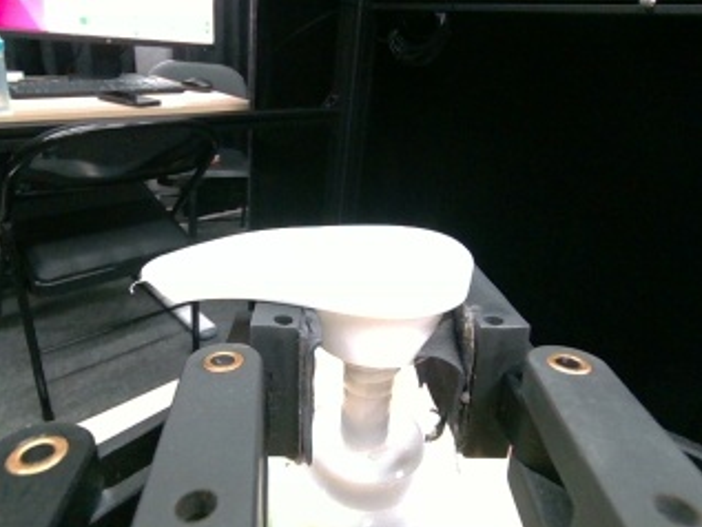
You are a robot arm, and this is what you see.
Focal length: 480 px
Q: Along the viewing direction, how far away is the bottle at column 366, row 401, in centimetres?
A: The estimated depth of the bottle at column 366, row 401 from the camera is 10.3 centimetres.
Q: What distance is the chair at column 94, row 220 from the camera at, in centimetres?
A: The camera is separated from the chair at column 94, row 220 by 117.4 centimetres.
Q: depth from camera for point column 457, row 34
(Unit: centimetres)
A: Along the camera's viewing axis, point column 457, row 34 is 114.6 centimetres out.
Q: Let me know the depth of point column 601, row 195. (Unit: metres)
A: The distance between the lens and point column 601, row 195 is 1.026 metres.
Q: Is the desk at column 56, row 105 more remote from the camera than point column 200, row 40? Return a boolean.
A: false
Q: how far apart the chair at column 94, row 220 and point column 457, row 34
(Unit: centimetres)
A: distance from the chair at column 94, row 220 to point column 457, row 34 is roughly 100.1 centimetres
